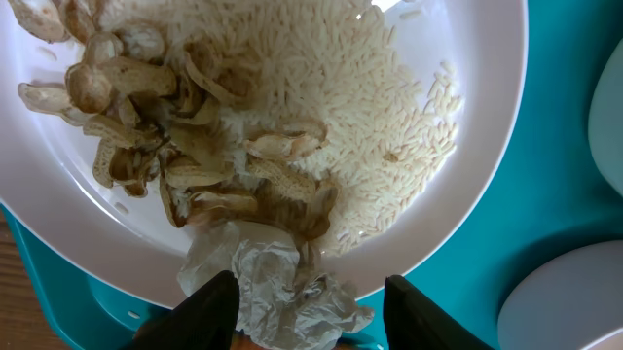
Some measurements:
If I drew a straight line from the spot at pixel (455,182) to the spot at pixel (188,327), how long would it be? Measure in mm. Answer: Approximately 106mm
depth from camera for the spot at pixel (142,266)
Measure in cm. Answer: Approximately 13.9cm
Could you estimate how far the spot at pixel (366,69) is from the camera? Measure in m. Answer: Approximately 0.110m
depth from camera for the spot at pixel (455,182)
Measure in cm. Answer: Approximately 12.4cm
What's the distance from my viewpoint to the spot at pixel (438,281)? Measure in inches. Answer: Approximately 6.5in
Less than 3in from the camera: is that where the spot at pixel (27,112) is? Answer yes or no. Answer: No
